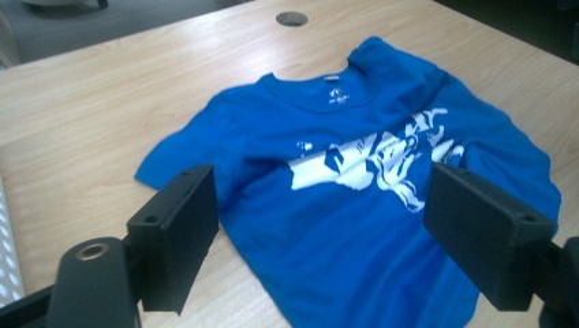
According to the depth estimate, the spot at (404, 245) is 23 cm from the camera.
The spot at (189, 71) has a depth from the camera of 36 cm.
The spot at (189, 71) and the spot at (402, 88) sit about 25 cm from each other.
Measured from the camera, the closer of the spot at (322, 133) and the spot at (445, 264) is the spot at (445, 264).
